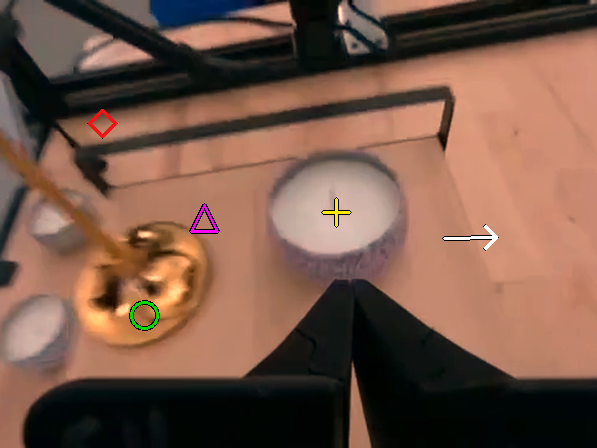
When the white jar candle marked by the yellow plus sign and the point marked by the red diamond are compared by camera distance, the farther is the point marked by the red diamond.
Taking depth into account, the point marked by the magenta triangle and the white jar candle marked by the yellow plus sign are 3.2 in apart.
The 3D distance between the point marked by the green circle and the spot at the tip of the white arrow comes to 11.6 in.
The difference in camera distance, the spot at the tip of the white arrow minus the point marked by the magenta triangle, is 5.0 in.
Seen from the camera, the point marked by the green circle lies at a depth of 7.4 in.
